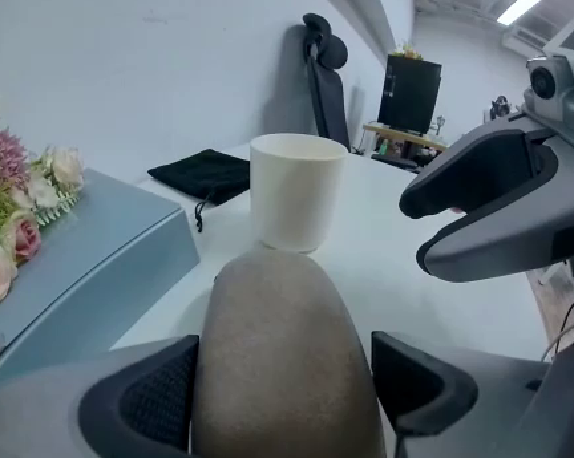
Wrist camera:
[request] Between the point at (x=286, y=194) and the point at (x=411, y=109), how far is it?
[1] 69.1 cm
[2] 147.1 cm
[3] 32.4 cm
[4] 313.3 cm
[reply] 2
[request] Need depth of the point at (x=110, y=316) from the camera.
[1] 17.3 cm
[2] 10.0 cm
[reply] 2
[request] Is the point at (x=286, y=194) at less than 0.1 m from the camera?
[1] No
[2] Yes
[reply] 1
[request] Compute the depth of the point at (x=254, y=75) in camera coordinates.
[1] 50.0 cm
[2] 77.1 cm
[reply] 1
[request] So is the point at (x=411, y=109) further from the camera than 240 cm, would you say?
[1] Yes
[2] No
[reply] 2
